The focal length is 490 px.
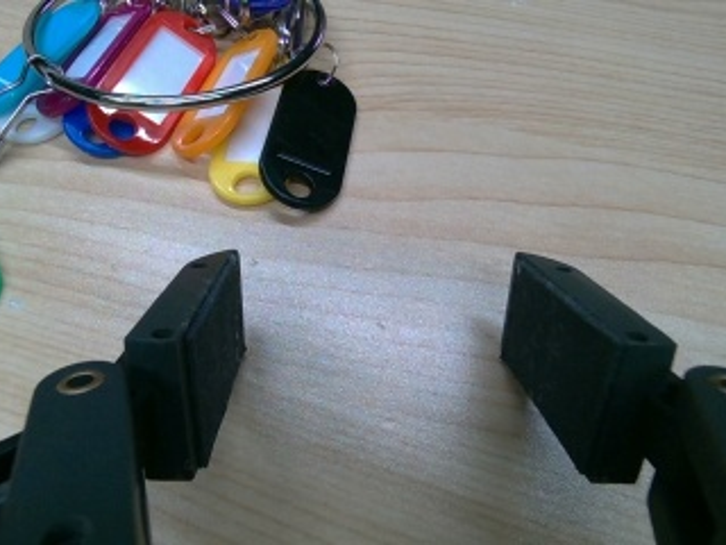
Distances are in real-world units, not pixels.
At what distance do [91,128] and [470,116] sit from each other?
10.5 centimetres

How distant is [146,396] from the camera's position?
63 mm

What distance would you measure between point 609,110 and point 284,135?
96 mm

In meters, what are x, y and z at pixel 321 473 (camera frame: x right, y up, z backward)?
(-0.008, -0.039, -0.095)

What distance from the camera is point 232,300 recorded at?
86mm

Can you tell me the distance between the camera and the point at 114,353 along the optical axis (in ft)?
0.34

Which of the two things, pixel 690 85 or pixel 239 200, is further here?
pixel 690 85

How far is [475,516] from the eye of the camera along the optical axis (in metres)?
0.09

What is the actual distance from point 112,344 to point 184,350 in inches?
2.07

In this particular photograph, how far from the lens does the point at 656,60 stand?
16.1 centimetres

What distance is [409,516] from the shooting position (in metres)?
0.09

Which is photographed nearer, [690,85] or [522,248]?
[522,248]

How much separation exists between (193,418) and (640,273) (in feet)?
0.35

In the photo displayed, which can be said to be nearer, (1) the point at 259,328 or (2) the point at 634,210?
(1) the point at 259,328

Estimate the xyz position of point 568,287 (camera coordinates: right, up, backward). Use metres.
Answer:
(0.033, -0.002, -0.082)

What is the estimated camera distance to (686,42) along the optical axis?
167 millimetres

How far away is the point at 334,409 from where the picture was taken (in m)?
0.10

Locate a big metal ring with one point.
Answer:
[184,85]
